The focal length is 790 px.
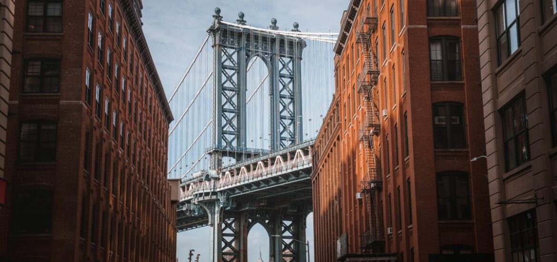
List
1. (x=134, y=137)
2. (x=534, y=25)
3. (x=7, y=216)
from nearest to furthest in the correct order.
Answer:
(x=534, y=25) → (x=7, y=216) → (x=134, y=137)

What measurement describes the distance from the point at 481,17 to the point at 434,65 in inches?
464

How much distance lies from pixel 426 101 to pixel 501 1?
41.4ft

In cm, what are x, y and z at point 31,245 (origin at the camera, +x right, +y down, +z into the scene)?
(-1157, 534, 3678)

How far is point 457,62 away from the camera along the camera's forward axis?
128 feet

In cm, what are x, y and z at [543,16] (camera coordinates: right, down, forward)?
(762, -329, 2255)

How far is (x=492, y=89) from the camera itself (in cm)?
2602

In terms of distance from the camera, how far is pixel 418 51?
3878 centimetres

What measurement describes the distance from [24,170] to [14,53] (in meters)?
5.78

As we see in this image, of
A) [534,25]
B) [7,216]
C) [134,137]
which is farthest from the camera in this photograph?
[134,137]

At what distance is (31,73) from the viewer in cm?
3900

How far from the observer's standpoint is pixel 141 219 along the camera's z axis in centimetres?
6506

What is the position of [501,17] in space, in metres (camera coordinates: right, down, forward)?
(7.40, -3.78, 26.11)

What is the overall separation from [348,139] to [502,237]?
1330 inches

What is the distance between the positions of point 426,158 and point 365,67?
445 inches

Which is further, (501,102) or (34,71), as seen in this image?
(34,71)

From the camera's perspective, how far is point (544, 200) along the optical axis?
72.3 ft

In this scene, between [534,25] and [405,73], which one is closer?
[534,25]

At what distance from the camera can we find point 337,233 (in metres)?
68.8

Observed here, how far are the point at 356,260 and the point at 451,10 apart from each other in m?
14.4

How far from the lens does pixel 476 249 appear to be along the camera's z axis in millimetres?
36562

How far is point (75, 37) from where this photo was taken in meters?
39.4
